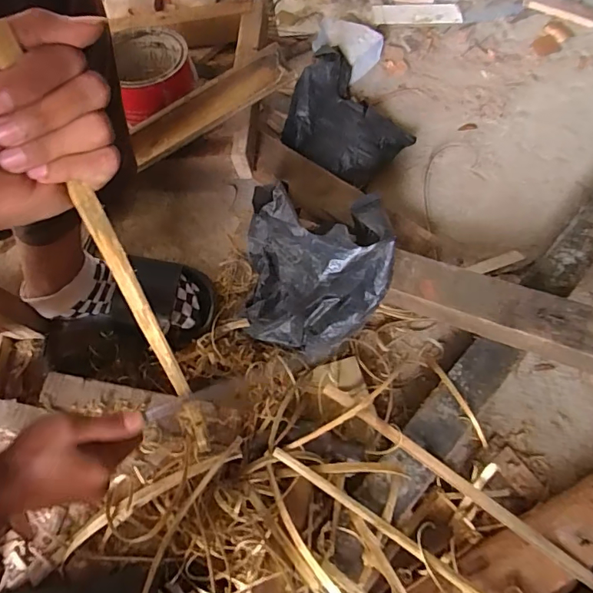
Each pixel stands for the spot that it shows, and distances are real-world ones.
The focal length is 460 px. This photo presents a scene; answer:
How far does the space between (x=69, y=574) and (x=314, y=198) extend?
1.898ft

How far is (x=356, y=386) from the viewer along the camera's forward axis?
63.6cm

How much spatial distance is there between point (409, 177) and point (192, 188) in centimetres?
37.3

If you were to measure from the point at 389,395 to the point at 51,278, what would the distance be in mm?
462

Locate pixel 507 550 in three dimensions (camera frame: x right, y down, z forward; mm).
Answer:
(217, 258, 563)

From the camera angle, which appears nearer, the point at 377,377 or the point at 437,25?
the point at 377,377

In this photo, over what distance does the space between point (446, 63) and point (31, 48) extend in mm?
875

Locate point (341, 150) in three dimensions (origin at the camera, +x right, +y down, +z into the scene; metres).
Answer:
(0.071, -0.246, 0.743)

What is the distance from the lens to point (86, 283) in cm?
57.8

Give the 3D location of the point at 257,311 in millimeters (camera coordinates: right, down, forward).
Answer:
(-53, 13, 594)

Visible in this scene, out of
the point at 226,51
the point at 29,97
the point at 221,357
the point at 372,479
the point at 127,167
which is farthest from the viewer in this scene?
the point at 226,51

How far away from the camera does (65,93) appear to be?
19.3 cm

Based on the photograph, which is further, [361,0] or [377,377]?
[361,0]

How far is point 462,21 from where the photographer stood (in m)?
0.899

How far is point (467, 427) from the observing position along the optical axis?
583mm

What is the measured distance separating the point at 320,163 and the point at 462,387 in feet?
1.310

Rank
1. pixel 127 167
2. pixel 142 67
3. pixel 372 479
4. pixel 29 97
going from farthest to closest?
pixel 142 67
pixel 372 479
pixel 127 167
pixel 29 97

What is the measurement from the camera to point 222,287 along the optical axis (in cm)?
68.9

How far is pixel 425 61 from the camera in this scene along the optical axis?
2.864 ft

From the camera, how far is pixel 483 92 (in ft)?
2.792

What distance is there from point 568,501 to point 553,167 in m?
0.506

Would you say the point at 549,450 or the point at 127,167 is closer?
the point at 127,167

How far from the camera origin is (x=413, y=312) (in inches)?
26.47
